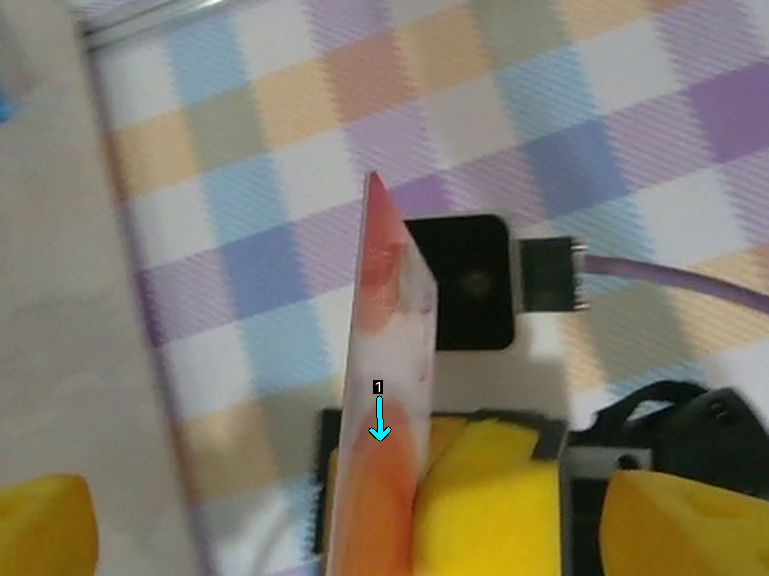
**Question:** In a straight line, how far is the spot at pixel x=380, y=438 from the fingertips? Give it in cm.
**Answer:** Distance is 2.5 cm.

